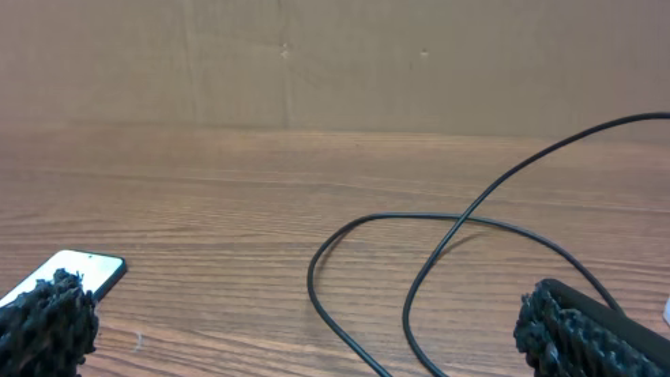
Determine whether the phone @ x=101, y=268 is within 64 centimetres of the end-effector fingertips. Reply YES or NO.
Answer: YES
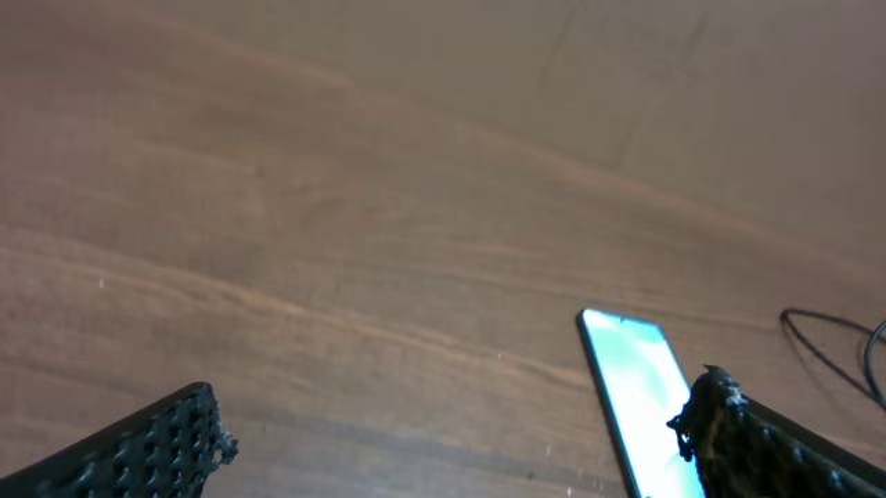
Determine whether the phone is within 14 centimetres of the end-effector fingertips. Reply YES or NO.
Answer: NO
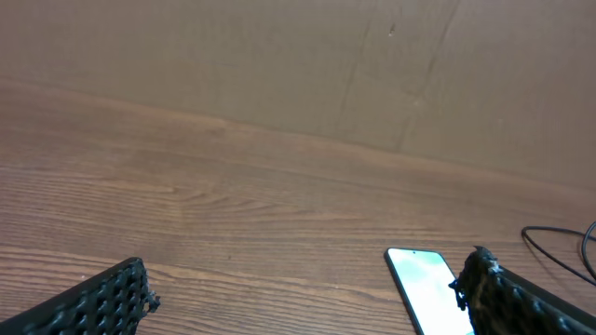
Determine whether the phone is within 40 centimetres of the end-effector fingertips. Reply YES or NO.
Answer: YES
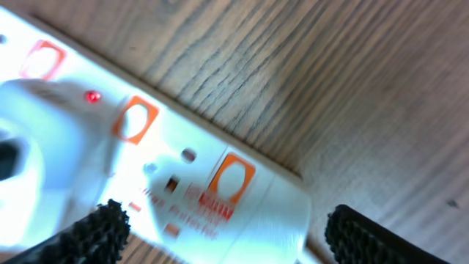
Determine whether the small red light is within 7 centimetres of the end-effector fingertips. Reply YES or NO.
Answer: NO
